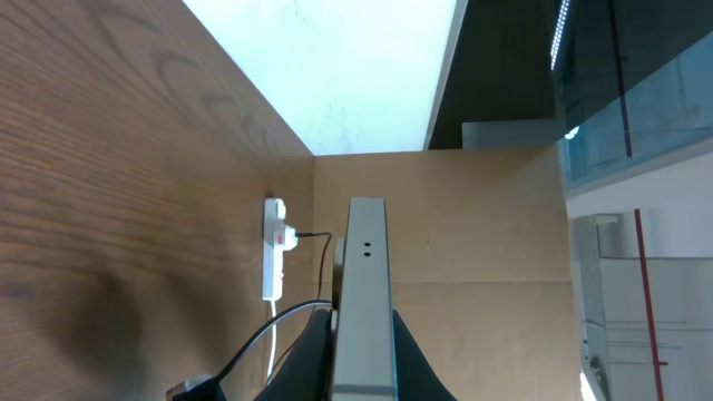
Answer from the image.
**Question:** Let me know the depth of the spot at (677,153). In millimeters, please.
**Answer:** about 1577 millimeters

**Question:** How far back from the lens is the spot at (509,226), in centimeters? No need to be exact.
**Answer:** about 107 centimeters

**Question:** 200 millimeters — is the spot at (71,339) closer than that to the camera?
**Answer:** nope

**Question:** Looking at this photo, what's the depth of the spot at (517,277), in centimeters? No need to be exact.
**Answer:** about 105 centimeters

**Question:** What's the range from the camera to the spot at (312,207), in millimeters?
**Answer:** about 1172 millimeters

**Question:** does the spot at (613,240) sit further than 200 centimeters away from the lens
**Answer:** yep

